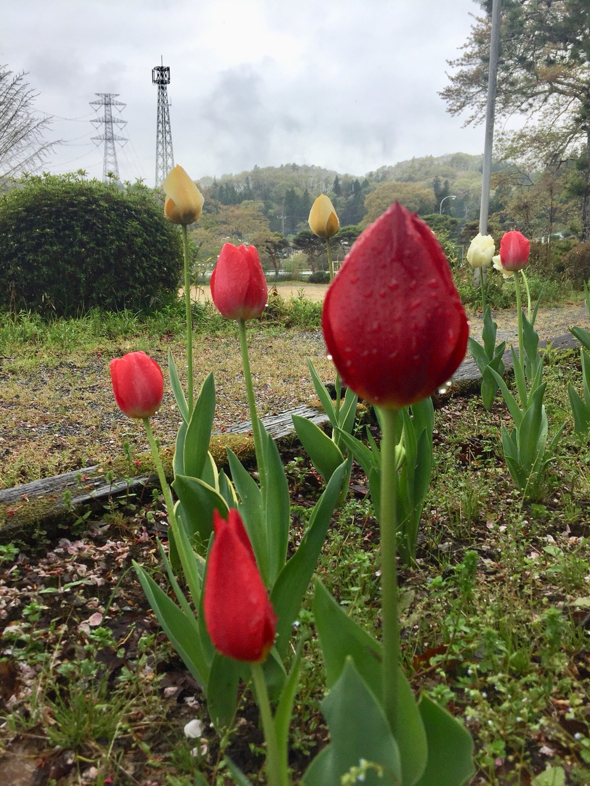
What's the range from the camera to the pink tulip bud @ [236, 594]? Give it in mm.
approximately 257 millimetres
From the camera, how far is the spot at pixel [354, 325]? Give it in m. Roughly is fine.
approximately 0.25 metres
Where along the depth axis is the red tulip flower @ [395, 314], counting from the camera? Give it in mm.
approximately 246 millimetres
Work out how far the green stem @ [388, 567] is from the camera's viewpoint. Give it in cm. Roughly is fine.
approximately 27 centimetres
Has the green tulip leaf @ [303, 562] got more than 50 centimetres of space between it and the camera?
no
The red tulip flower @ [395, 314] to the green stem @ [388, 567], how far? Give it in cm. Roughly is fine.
approximately 9 centimetres
